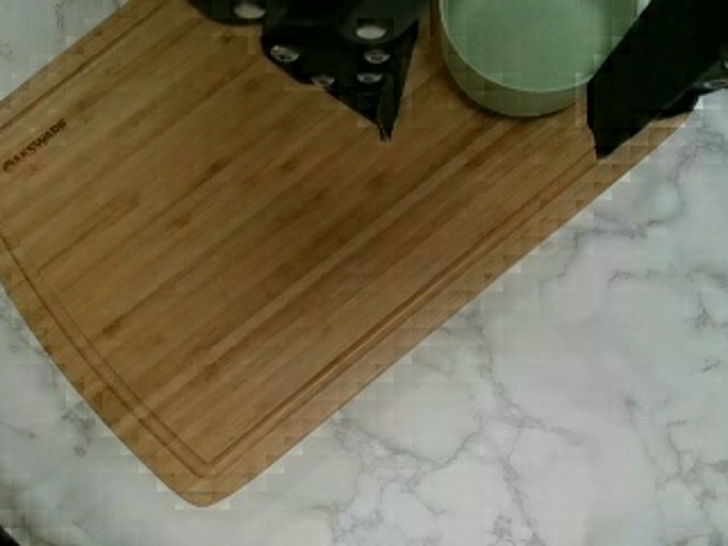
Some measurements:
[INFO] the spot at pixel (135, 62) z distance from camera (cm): 46
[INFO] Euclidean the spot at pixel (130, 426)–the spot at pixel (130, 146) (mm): 176
